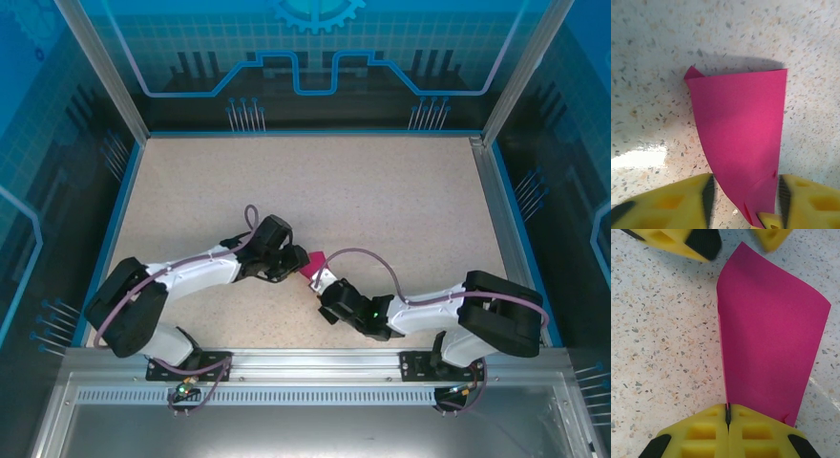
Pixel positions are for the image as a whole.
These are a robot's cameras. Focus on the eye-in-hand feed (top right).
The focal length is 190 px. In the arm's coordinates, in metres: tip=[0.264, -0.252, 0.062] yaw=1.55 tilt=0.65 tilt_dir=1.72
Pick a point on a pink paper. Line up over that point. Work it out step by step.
Pink paper: pixel (739, 124)
Where the gripper would land: (703, 141)
Offset right in the image ≈ 0.029 m
Offset up in the image ≈ 0.007 m
Image right, in the arm's axes = (cos(yaw), sin(yaw)) = (cos(1.55), sin(1.55)) = (0.021, 1.000)
Image up, in the arm's axes = (-sin(yaw), cos(yaw)) = (-1.000, 0.021)
Move = offset right × image right + offset up × image up = 0.029 × (0.021, 1.000) + 0.007 × (-1.000, 0.021) = (-0.006, 0.029) m
New position = tip + move = (0.264, -0.252) + (-0.006, 0.029) = (0.258, -0.223) m
Distance to move = √((-0.006)² + 0.029²) = 0.030 m
Lined up before the move (within 0.02 m)? 0.030 ≥ 0.02, so no
